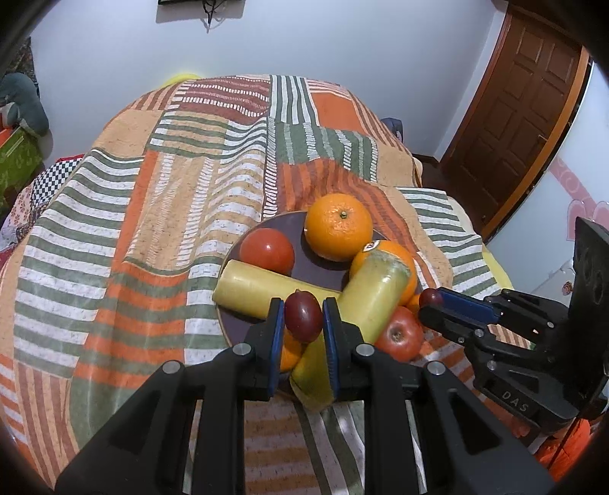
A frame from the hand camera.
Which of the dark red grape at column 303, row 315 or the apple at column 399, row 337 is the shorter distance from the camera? I'd say the dark red grape.
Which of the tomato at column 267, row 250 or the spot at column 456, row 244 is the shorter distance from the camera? I'd say the tomato at column 267, row 250.
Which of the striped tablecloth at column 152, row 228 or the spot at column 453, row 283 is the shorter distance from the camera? I'd say the striped tablecloth at column 152, row 228.
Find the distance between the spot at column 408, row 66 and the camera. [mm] Roughly 1094 mm from the viewpoint.
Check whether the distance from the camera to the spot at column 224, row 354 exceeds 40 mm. yes
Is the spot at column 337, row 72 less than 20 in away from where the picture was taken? no
